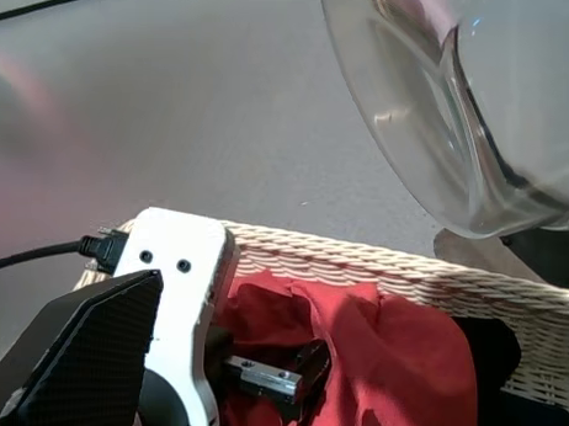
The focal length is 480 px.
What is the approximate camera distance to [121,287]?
3.66 inches

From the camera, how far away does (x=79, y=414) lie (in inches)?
2.96

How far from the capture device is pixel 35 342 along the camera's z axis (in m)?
0.075

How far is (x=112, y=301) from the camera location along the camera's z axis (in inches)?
3.45

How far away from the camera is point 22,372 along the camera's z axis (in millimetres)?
69

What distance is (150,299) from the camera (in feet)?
0.332

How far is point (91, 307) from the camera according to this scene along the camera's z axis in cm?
8.3
